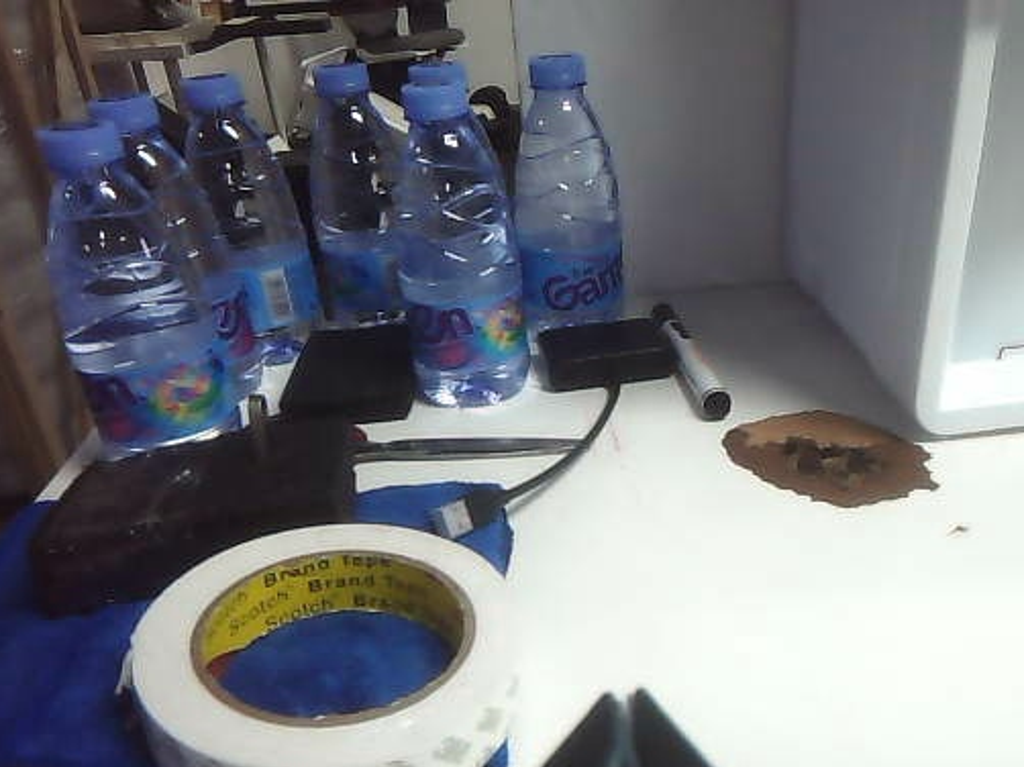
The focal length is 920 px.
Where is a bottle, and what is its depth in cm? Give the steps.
Pixel: (462, 276)
Endpoints: (444, 85), (471, 404)
Span in the image = √((471 - 444)² + (404 - 85)²) = 320 px
Actual span ≈ 17.6 cm
Distance from the camera = focal length × actual span / span in the image = 920 × 17.6 / 320 = 50.6 cm
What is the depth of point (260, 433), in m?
0.406
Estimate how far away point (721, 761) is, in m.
0.317
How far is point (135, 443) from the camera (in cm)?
50.2
